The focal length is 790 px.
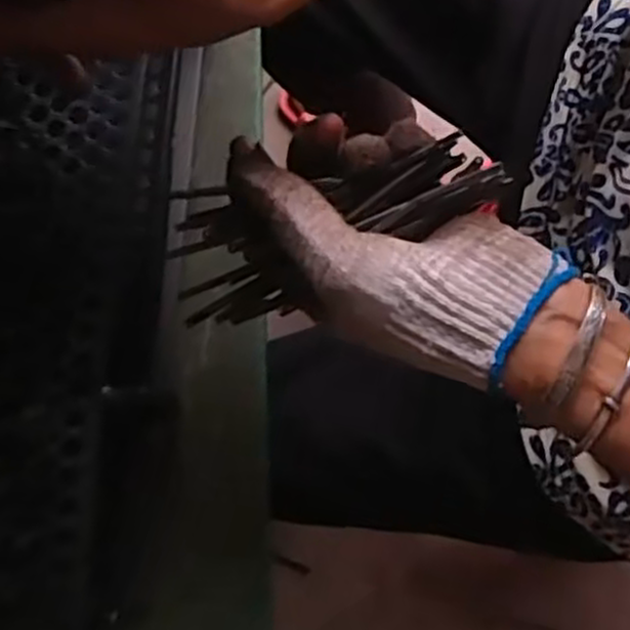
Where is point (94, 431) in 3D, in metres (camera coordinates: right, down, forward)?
(-0.089, 0.044, 0.368)

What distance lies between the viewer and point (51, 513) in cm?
35.4

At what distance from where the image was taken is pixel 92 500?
37.0cm

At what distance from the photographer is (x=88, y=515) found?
1.206 ft

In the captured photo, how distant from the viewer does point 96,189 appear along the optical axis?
372mm

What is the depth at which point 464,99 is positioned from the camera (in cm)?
52.0

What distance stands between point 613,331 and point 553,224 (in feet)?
0.581

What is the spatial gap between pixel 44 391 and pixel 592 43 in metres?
0.341

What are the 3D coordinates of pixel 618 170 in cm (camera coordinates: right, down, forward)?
(15.5, -7.4, 38.2)

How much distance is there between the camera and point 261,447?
1.437ft

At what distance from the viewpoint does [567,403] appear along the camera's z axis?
283mm

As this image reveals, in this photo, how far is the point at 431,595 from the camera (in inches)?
39.43

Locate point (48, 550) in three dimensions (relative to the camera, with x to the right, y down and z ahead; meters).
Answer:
(-0.100, 0.087, 0.354)

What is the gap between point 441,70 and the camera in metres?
0.517
